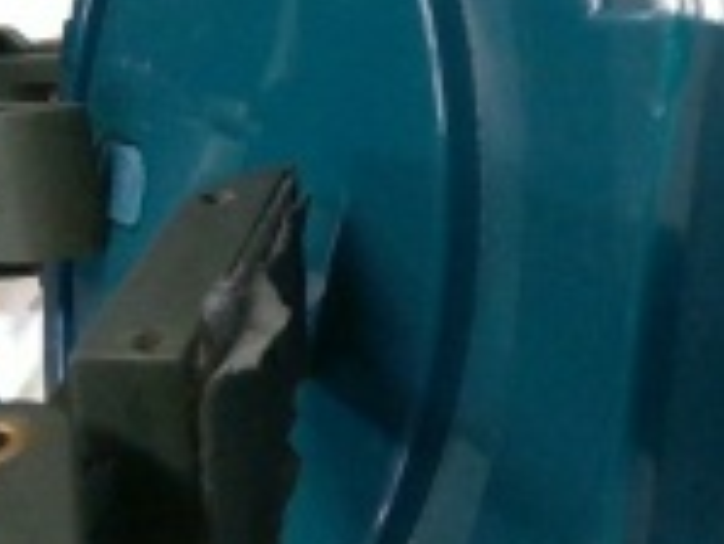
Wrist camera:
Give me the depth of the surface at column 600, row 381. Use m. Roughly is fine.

approximately 0.07 m

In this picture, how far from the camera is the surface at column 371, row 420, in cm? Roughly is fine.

approximately 10 cm

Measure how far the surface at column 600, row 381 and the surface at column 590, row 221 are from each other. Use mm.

approximately 11 mm

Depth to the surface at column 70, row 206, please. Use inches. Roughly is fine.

approximately 7 in

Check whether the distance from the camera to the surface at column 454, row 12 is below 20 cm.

yes

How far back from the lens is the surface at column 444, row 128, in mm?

approximately 85 mm

